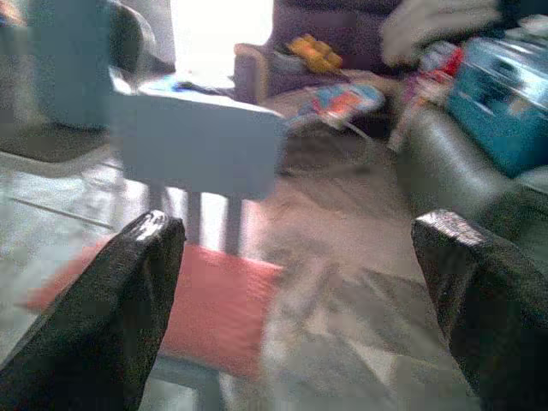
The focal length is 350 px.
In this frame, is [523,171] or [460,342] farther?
[523,171]

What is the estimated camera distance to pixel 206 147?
666 mm

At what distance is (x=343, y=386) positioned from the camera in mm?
871

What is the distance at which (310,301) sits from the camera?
42.28 inches

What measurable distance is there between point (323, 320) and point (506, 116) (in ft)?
2.438

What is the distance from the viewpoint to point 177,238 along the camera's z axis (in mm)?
98

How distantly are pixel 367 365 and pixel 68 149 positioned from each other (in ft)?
3.215

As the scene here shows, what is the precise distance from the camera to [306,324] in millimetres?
1009

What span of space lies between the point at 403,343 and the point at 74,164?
1.002m

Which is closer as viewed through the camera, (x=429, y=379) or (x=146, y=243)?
(x=146, y=243)

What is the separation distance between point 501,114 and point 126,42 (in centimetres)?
105.9

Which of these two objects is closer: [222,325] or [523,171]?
[222,325]

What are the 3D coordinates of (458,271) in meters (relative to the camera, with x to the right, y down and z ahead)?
(0.042, 0.016, 0.079)

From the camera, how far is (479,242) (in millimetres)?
77

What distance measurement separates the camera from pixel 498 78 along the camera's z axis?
0.968 metres

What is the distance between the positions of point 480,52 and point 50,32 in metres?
1.288

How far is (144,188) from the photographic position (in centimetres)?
73.4

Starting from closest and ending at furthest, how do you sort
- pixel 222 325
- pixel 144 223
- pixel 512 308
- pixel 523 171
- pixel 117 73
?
1. pixel 512 308
2. pixel 144 223
3. pixel 222 325
4. pixel 523 171
5. pixel 117 73

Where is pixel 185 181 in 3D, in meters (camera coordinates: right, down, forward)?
(-0.178, -0.040, 0.698)

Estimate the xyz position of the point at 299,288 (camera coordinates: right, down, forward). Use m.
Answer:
(0.080, 0.281, 1.117)

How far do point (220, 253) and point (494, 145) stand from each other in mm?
781

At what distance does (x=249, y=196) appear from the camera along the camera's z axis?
687 mm

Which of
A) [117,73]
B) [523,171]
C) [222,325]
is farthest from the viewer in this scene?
[117,73]
